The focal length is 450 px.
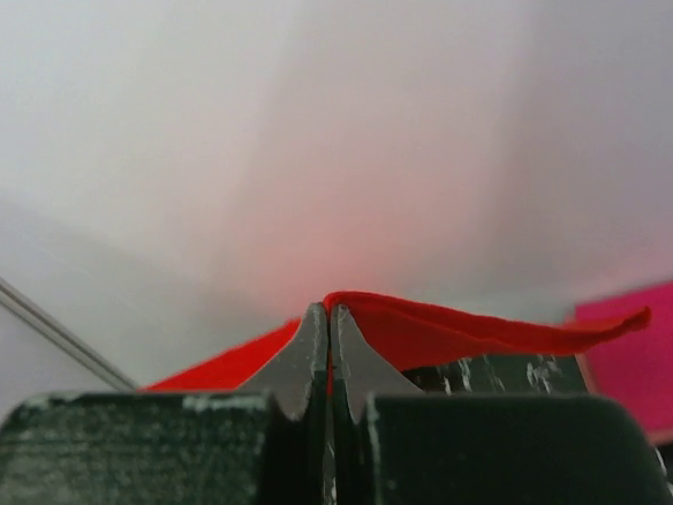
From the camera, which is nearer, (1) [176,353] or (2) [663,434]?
(2) [663,434]

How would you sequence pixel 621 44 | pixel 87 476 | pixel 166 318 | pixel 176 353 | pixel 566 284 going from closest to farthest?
pixel 87 476 → pixel 621 44 → pixel 566 284 → pixel 166 318 → pixel 176 353

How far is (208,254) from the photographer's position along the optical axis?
2.428ft

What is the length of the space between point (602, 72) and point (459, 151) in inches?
6.76

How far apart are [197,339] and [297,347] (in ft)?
2.82

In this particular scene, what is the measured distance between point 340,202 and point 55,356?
0.72 metres

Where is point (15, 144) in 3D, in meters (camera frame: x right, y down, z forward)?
(-0.459, -0.154, 0.637)

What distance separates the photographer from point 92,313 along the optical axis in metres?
0.89

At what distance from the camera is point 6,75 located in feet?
1.86

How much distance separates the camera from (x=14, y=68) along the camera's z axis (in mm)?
560

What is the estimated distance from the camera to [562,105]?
1.699 feet

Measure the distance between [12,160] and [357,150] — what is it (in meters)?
0.51

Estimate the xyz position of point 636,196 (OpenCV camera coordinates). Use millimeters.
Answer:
(391, -73, 585)

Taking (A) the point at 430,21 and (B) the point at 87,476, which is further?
(A) the point at 430,21

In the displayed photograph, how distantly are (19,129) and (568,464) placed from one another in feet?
2.51

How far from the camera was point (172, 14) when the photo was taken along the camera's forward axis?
497mm

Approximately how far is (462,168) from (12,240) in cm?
75.5

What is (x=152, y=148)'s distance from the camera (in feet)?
2.02

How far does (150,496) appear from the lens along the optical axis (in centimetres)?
3.0

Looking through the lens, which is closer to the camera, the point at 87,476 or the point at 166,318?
the point at 87,476

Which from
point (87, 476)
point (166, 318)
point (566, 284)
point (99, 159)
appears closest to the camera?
point (87, 476)

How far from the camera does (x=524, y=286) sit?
71.2cm

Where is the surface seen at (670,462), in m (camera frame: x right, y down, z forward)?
(0.411, 0.259, 0.550)
